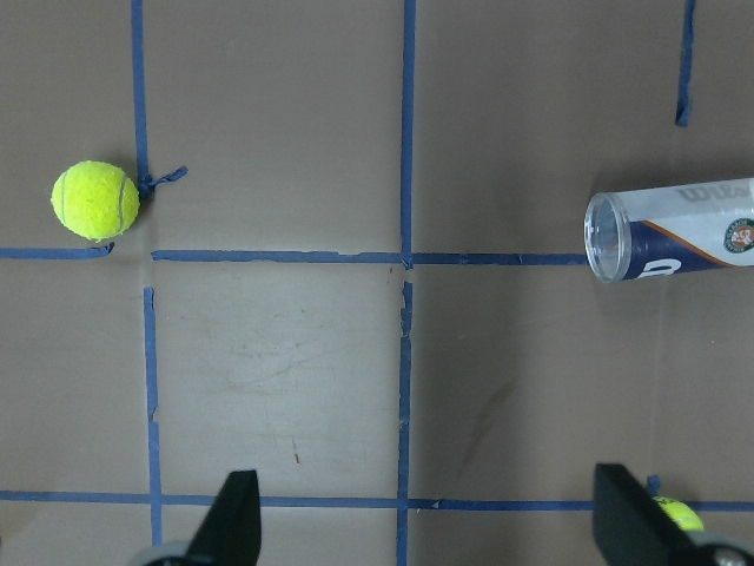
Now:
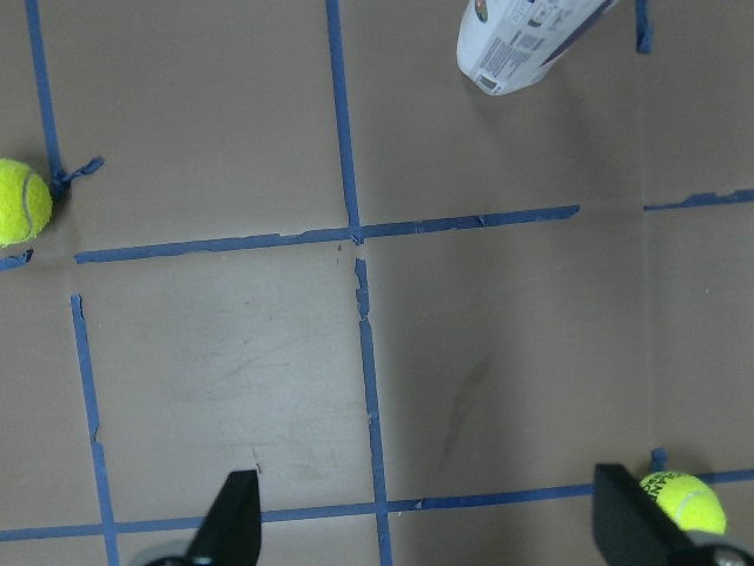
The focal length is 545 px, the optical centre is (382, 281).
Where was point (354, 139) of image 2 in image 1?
[414, 175]
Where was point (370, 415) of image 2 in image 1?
[401, 421]
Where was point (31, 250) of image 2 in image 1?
[113, 243]
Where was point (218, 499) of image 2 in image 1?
on the gripper
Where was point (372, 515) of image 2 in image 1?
[394, 510]
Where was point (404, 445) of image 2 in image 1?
[429, 450]
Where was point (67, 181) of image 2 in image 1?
[153, 185]
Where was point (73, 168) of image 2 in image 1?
[159, 174]
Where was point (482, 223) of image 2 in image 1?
[520, 261]
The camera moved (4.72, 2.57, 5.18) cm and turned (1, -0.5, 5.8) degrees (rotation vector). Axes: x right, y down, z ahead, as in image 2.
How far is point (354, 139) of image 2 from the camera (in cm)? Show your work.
Same point in image 1: (414, 175)
Lens distortion: small
With the camera's turn undone = (414, 175) rotated by (-1, 0.5, -5.8) degrees = (408, 182)
Parallax in x = 408 − 354 = 54 px
Pixels from centre = 408 − 382 = 26 px
Depth = (focal length × move right − pixels from centre × move ahead) ÷ parallax = (545 × 4.72 − 26 × 5.18) ÷ 54 = (2572.4 − 134.68) ÷ 54 = 2437.72 ÷ 54 = 45.1 cm
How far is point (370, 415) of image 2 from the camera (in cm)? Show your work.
Same point in image 1: (401, 421)
Lens distortion: small
With the camera's turn undone = (401, 421) rotated by (-1, 0.5, -5.8) degrees = (420, 428)
Parallax in x = 420 − 370 = 50 px
Pixels from centre = 420 − 382 = 38 px
Depth = (focal length × move right − pixels from centre × move ahead) ÷ parallax = (545 × 4.72 − 38 × 5.18) ÷ 50 = (2572.4 − 196.84) ÷ 50 = 2375.56 ÷ 50 = 47.5 cm
